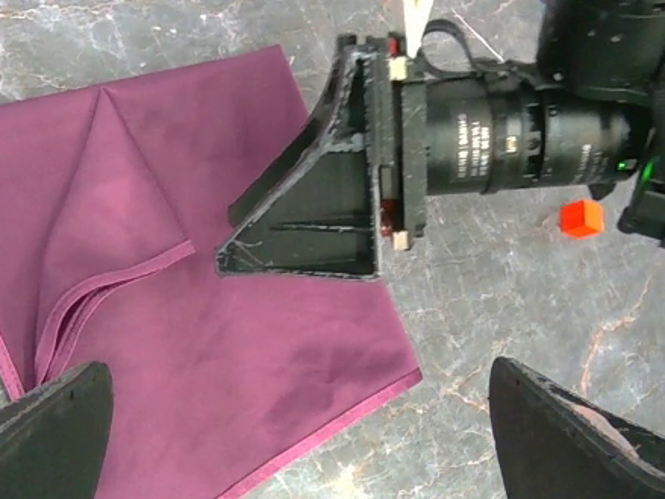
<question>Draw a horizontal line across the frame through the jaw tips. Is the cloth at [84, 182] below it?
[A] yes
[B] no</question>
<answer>[B]</answer>
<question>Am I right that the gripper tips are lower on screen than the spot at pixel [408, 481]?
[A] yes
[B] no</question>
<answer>[B]</answer>
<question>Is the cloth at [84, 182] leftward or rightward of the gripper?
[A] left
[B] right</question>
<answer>[A]</answer>
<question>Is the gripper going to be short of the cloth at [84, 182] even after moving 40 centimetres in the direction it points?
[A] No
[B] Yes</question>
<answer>[A]</answer>
